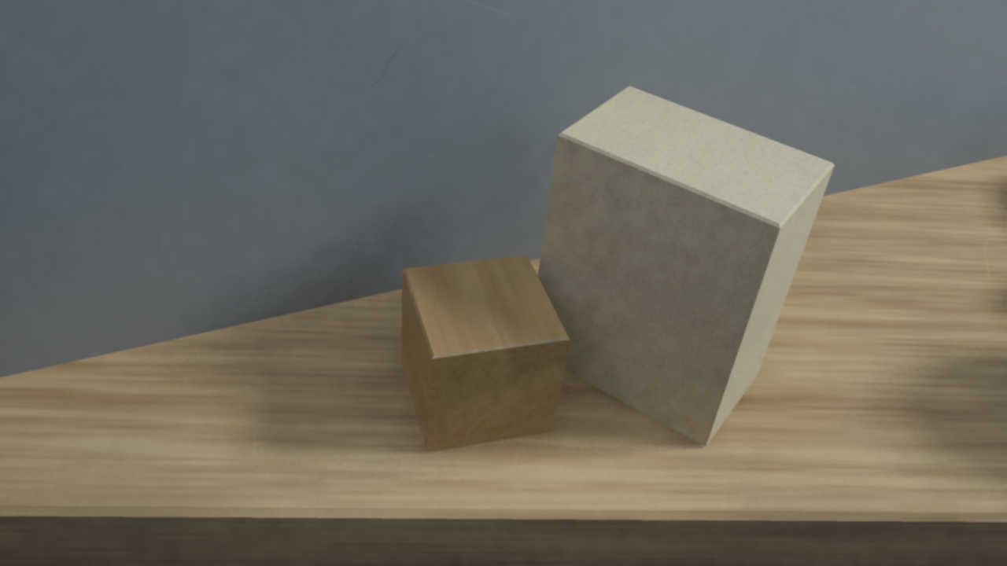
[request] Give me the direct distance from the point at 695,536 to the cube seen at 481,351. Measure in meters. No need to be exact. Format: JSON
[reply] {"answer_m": 0.09}
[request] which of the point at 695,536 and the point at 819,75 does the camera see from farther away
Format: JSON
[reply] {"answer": "point at 819,75"}
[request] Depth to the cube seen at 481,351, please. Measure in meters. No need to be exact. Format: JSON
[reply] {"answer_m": 0.26}
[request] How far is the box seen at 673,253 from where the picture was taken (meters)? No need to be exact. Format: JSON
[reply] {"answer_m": 0.26}
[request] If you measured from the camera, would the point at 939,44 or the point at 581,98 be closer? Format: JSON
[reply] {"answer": "point at 581,98"}
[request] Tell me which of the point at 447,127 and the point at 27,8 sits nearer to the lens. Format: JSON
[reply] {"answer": "point at 27,8"}
